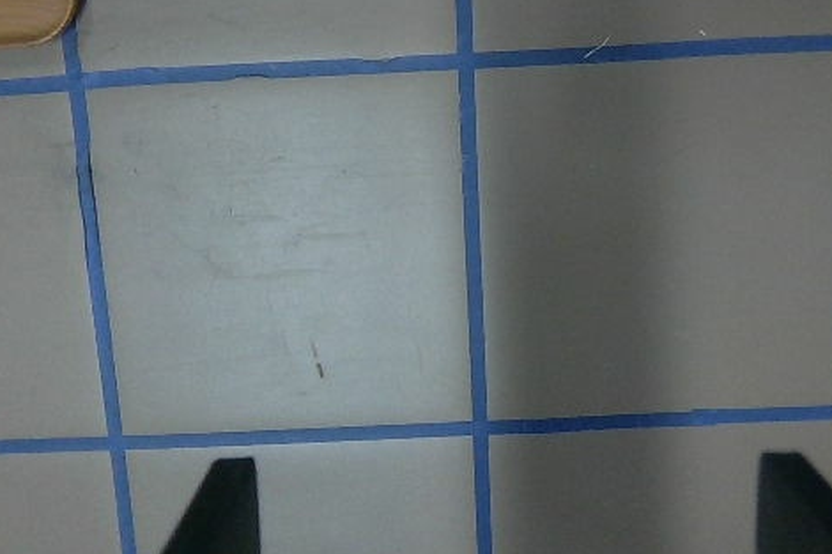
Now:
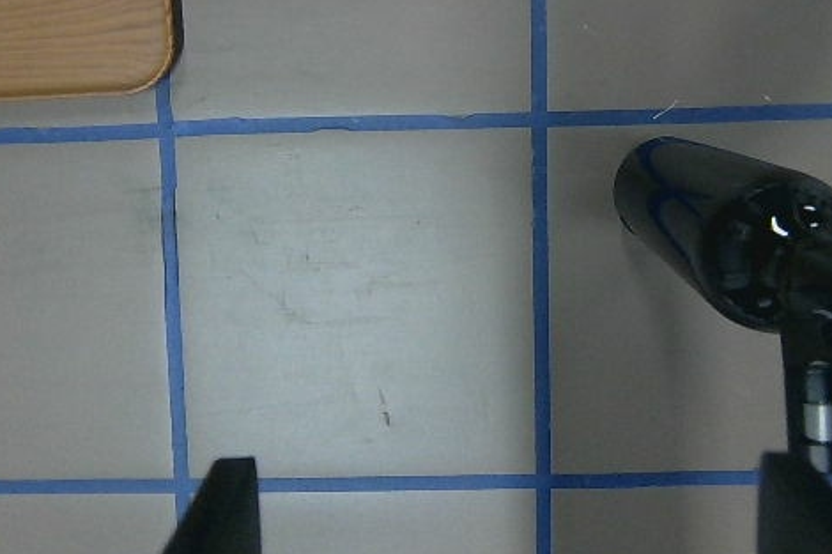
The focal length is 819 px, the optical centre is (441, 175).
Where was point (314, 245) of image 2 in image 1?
[237, 198]
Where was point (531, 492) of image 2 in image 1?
[468, 440]
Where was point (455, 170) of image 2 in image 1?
[380, 117]
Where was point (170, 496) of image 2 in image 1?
[106, 453]
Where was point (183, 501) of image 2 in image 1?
[118, 459]
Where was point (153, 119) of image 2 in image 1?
[61, 71]
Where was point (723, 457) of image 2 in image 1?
[662, 399]
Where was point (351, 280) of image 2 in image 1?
[277, 233]
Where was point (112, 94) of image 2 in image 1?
[15, 46]
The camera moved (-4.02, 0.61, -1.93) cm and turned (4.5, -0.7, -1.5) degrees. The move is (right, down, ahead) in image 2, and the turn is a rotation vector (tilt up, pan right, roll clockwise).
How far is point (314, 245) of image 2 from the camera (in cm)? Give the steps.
Match in image 1: (237, 198)
Lens distortion: small
With the camera's turn undone = (237, 198) rotated by (-4.5, 0.7, 1.5) degrees = (245, 257)
Disparity in x = 245 - 314 = -69 px
Pixels from centre = 245 - 441 = -196 px
Depth = (focal length * move right - pixels from centre * move ahead) / disparity = (819 * (-4.02) - (-196) * (-1.93)) / (-69) = (-3292.38 - 378.28) / (-69) = -3670.66 / (-69) = 53.2 cm
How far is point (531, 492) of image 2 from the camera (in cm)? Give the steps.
Match in image 1: (468, 440)
Lens distortion: small
With the camera's turn undone = (468, 440) rotated by (-4.5, 0.7, 1.5) degrees = (471, 514)
Disparity in x = 471 - 531 = -60 px
Pixels from centre = 471 - 441 = 30 px
Depth = (focal length * move right - pixels from centre * move ahead) / disparity = (819 * (-4.02) - 30 * (-1.93)) / (-60) = (-3292.38 - (-57.9)) / (-60) = -3234.48 / (-60) = 53.9 cm
